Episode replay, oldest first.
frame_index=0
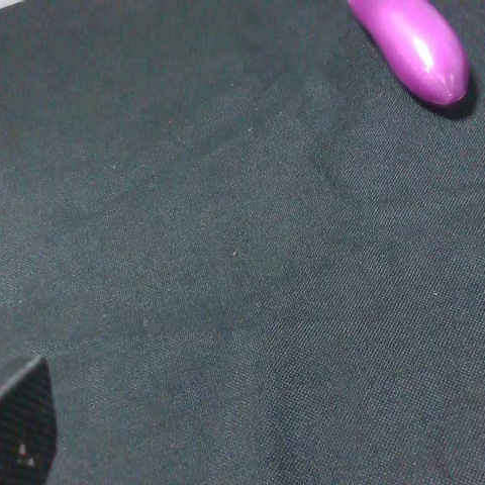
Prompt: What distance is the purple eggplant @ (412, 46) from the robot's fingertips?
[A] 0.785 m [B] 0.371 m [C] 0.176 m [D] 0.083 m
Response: B

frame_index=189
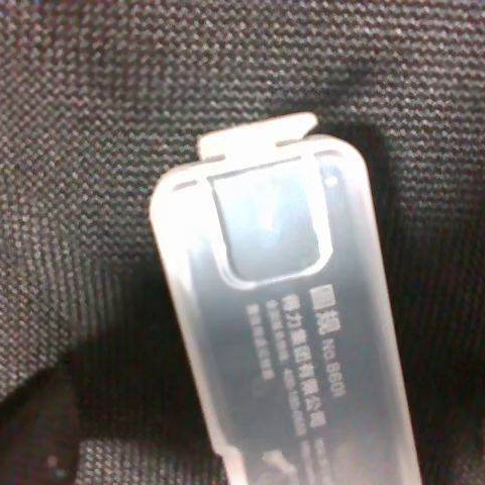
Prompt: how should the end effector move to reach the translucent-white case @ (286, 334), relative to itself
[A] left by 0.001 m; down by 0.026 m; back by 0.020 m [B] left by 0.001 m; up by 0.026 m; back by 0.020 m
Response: B

